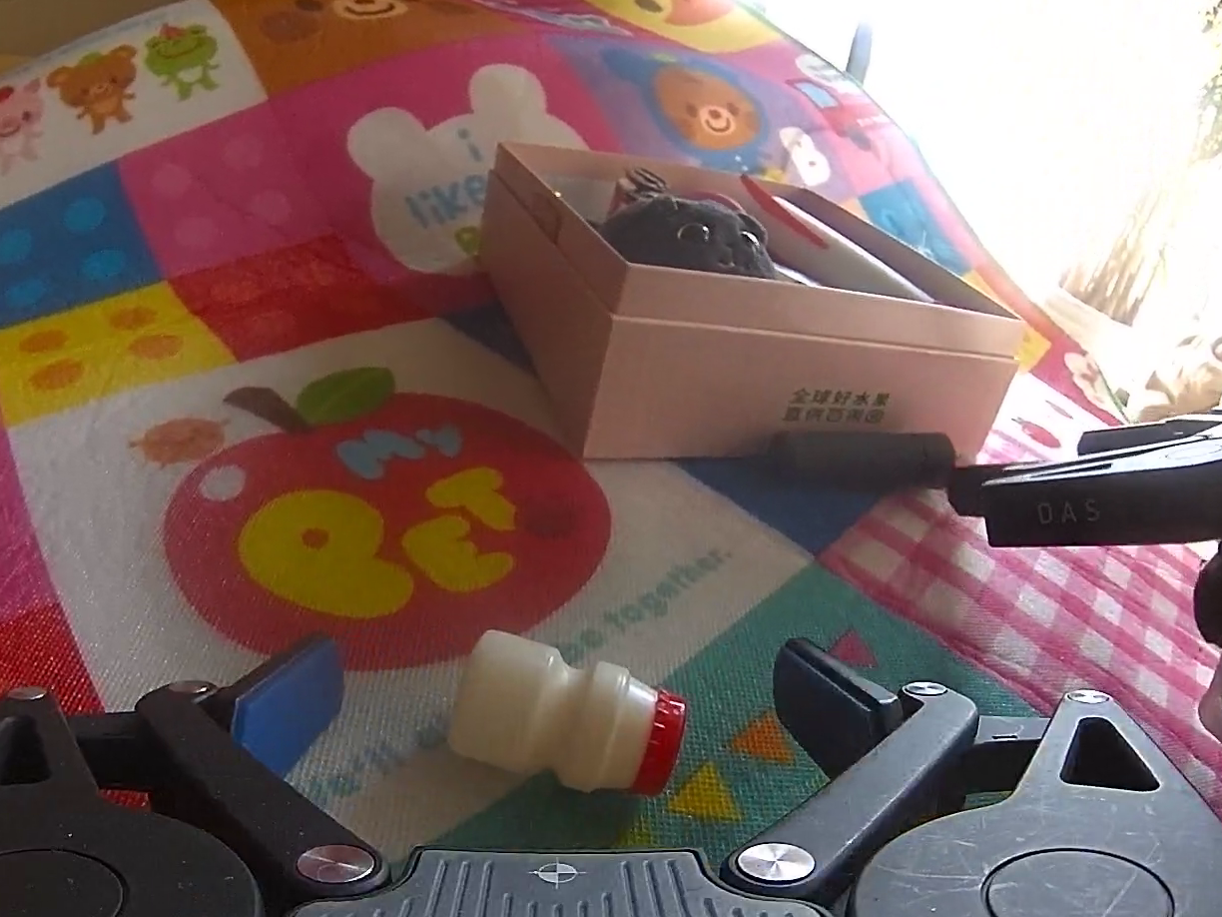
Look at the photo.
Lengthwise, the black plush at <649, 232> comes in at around 2.2 inches.
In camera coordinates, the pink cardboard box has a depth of 9.2 inches.
